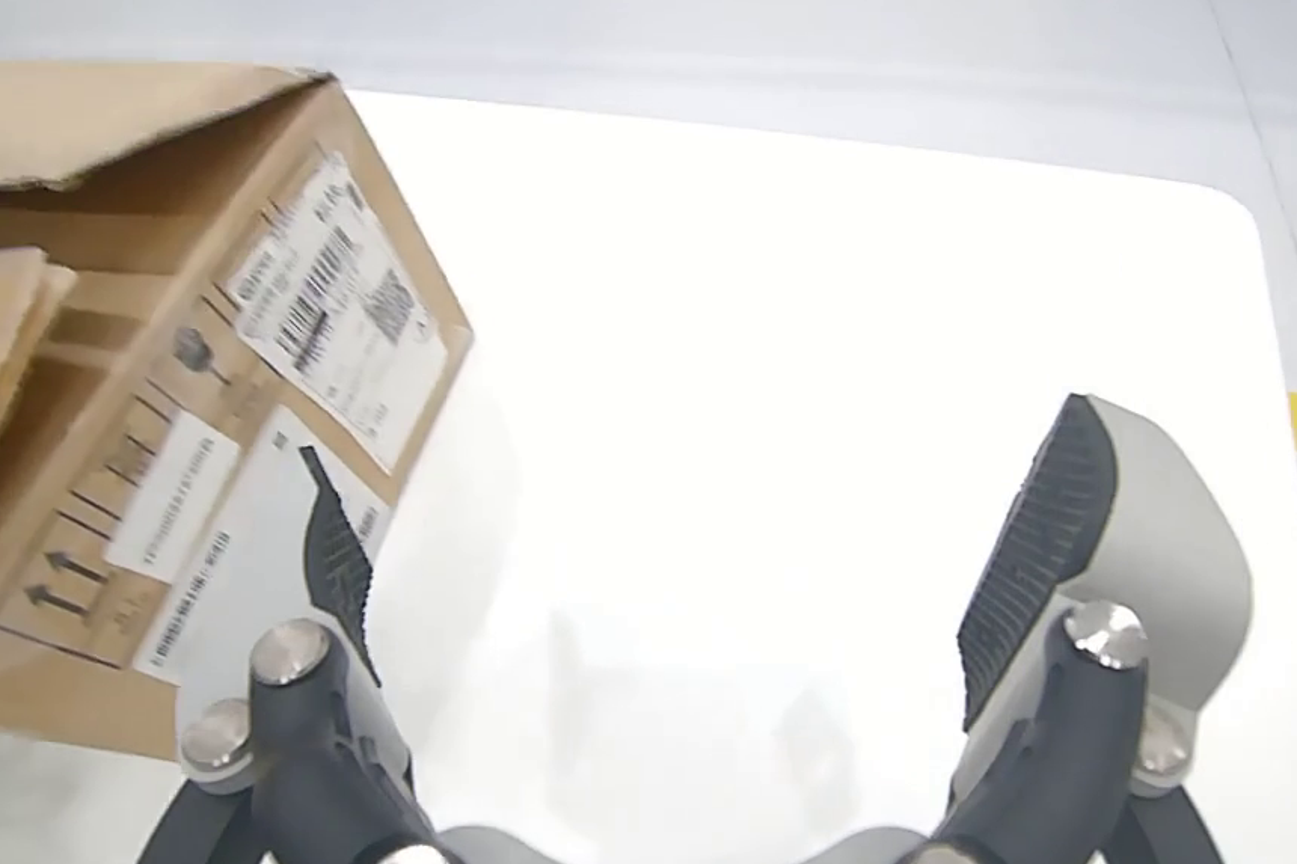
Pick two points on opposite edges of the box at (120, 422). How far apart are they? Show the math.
True size ≈ 22.6 cm
Endpoints: (120, 65), (120, 748)
Size in the image = 748 - 65 = 683 px
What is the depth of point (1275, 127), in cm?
136.8
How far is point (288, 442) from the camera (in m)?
0.28
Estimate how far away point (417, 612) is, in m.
0.33
